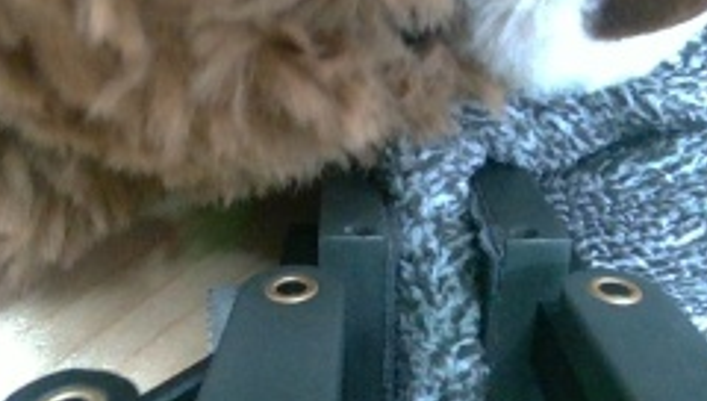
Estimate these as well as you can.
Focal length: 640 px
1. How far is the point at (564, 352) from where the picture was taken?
About 7.5 cm from the camera.
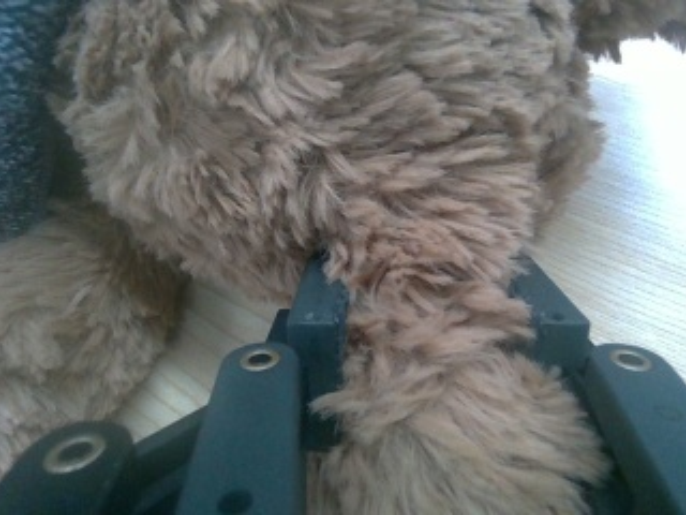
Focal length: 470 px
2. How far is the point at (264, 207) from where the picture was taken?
About 8.3 cm from the camera.
